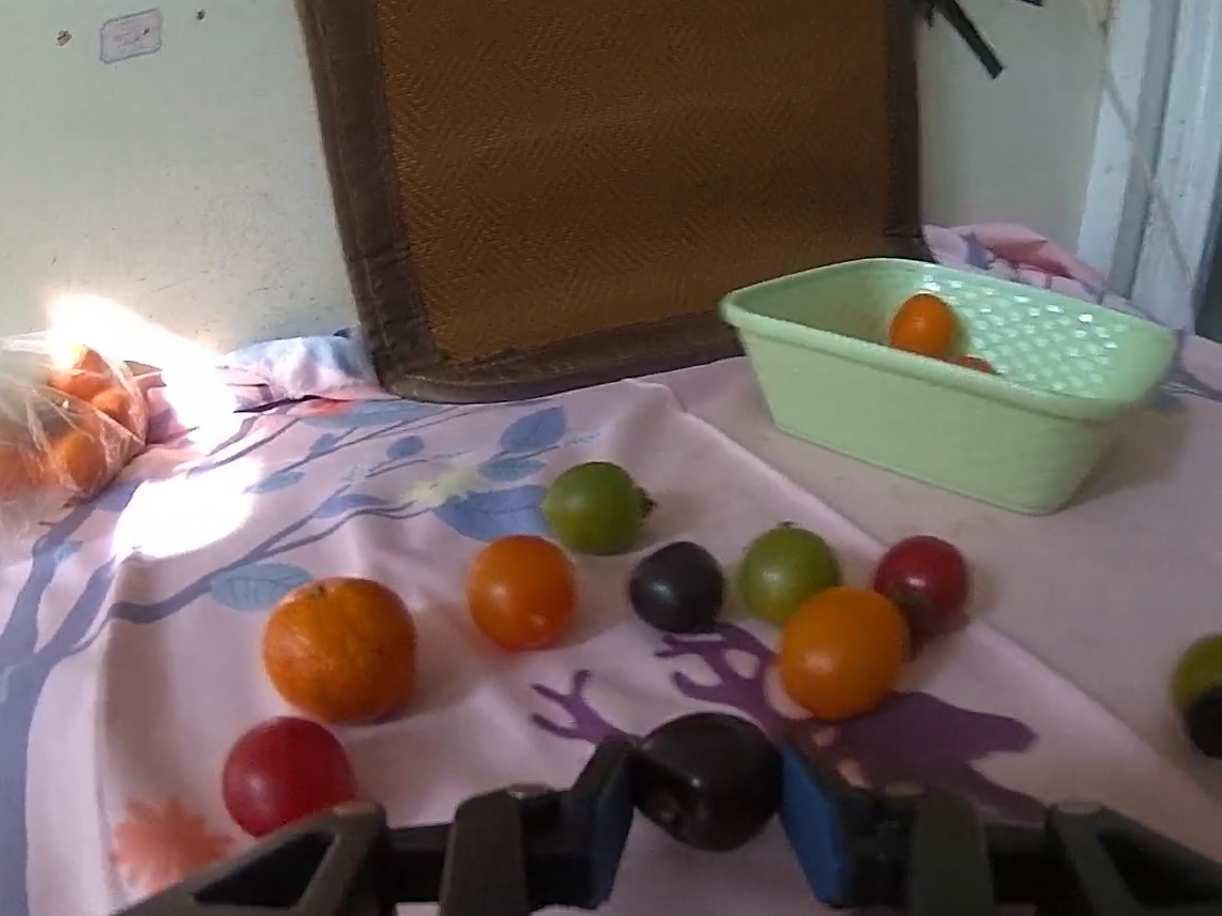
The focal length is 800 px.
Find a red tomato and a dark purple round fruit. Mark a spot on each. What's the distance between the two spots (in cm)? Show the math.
Red tomato: at (284, 772), depth ~ 14.3 cm
Dark purple round fruit: at (706, 777), depth ~ 13.0 cm
Difference across the image ~ 8.8 cm
Depth difference = 14.3 - 13.0 = 1.3 cm
Total distance = sqrt(difference across the image**2 + depth difference**2) = sqrt(8.8**2 + 1.3**2) = 8.9 cm
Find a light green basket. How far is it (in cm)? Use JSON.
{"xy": [1016, 439], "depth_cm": 25.6}
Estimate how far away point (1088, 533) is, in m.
0.272
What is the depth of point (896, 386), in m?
0.272
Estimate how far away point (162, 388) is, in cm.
34.1
